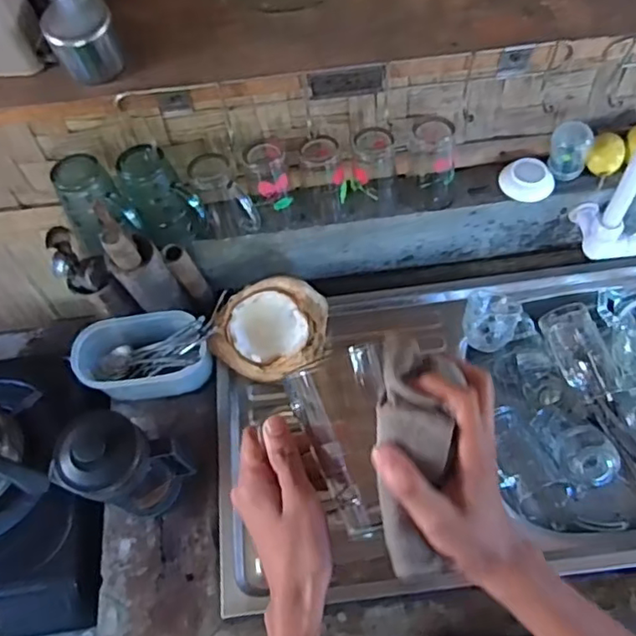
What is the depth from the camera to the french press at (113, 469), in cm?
67.1
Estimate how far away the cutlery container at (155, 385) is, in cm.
79.4
